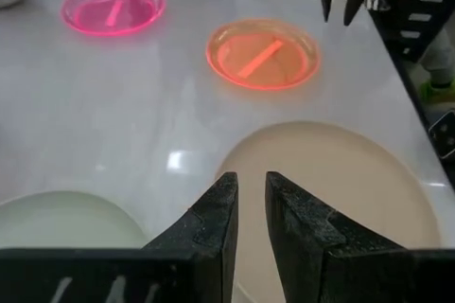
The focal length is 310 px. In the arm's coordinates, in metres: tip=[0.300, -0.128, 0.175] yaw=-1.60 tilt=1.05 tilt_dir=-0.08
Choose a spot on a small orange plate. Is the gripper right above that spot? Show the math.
Small orange plate: pixel (261, 52)
Where the gripper would land: below the image
Gap right in the image ≈ 0.057 m
Gap up in the image ≈ 0.324 m
Image right, in the arm's axes = (cos(yaw), sin(yaw)) = (cos(-1.60), sin(-1.60)) = (-0.029, -1.000)
Image up, in the arm's axes = (-sin(yaw), cos(yaw)) = (1.000, -0.029)
Move = gap right · image right + gap up · image up = 0.057 · (-0.029, -1.000) + 0.324 · (1.000, -0.029) = (0.322, -0.066) m
Target = tip + move = (0.300, -0.128) + (0.322, -0.066) = (0.622, -0.194) m
Distance to move = √(0.322² + (-0.066)²) = 0.329 m
Lined up (within 0.02 m)? 0.329 ≥ 0.02, so no
